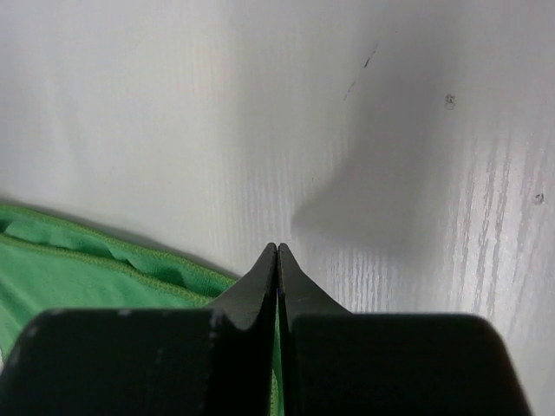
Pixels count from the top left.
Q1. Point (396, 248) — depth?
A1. Approximately 0.151 meters.

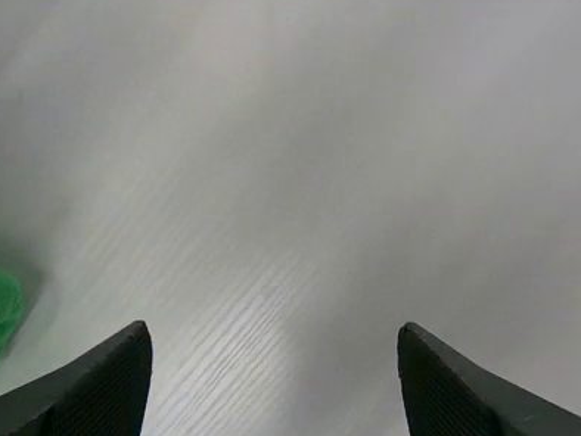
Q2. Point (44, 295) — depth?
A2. Approximately 0.299 meters.

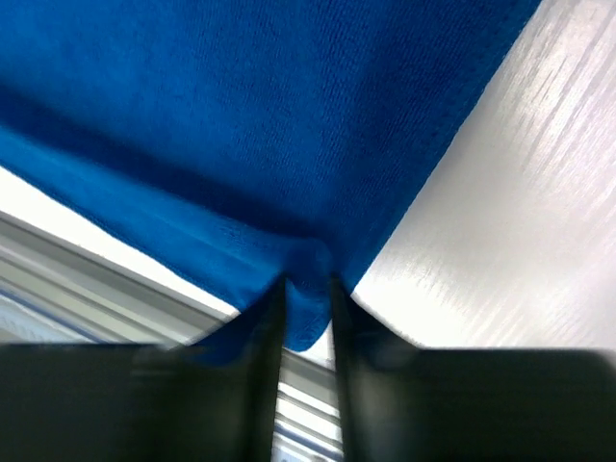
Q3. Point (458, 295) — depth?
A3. Approximately 0.158 meters.

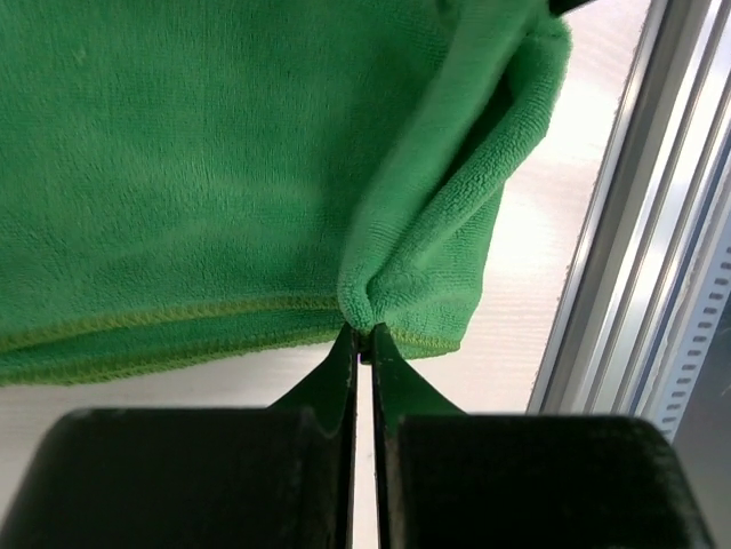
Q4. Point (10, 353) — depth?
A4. Approximately 0.131 meters.

